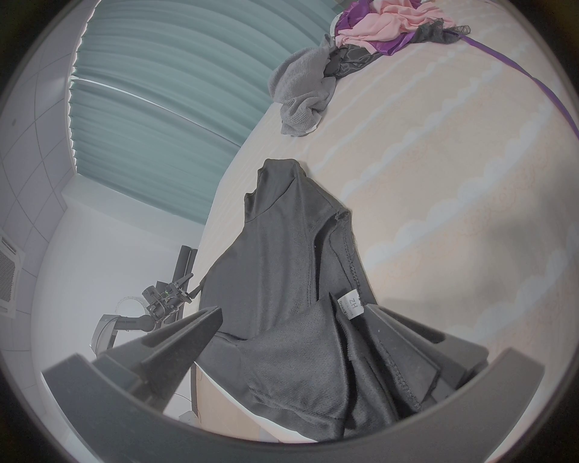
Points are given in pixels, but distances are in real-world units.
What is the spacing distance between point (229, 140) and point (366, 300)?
5.894 feet

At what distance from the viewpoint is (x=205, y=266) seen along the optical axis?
617mm

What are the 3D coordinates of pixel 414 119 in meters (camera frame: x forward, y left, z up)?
(0.111, -0.129, 0.115)

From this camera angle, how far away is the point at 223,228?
55.2 centimetres

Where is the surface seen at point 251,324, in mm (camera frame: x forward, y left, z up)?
(205, 55, -136)

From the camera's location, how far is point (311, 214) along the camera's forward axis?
0.547ft

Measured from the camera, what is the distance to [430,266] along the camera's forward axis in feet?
0.263

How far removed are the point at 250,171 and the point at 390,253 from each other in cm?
52.1

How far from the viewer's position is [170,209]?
83.74 inches

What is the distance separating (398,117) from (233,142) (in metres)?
1.699

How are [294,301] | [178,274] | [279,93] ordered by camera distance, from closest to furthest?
[294,301] < [279,93] < [178,274]

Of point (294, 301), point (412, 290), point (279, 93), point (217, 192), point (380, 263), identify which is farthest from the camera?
point (217, 192)

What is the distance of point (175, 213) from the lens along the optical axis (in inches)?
87.85

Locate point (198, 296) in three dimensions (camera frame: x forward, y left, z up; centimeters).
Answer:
(56.8, 37.6, -27.2)

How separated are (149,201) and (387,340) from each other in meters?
2.924

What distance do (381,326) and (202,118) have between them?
1837 millimetres

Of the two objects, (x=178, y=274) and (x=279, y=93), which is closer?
(x=279, y=93)

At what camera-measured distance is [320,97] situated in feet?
0.839

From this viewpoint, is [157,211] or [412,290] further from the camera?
[157,211]

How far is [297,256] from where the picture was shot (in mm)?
178

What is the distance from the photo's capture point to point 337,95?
24.8 cm

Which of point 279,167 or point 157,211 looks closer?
point 279,167

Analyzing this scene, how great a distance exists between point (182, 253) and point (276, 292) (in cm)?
251.9
